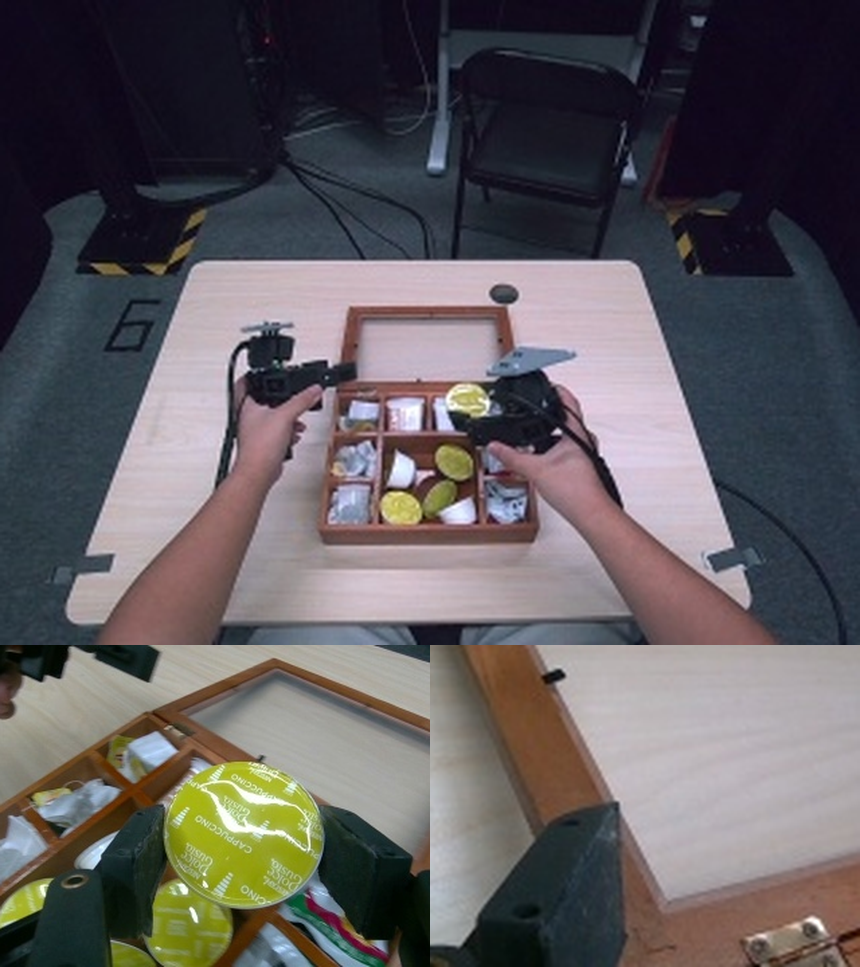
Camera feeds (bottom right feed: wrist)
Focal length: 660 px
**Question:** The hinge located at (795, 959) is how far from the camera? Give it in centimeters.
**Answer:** The depth is 15 cm.

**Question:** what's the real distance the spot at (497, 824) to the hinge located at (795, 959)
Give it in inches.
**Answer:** Estimated: 4 in.

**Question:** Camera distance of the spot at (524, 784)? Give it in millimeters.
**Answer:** About 161 mm from the camera.

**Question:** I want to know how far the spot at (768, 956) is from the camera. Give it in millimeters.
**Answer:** 145 mm from the camera.

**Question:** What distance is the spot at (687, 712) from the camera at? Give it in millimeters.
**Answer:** 246 mm from the camera.

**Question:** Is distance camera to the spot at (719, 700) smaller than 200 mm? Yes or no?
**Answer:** no

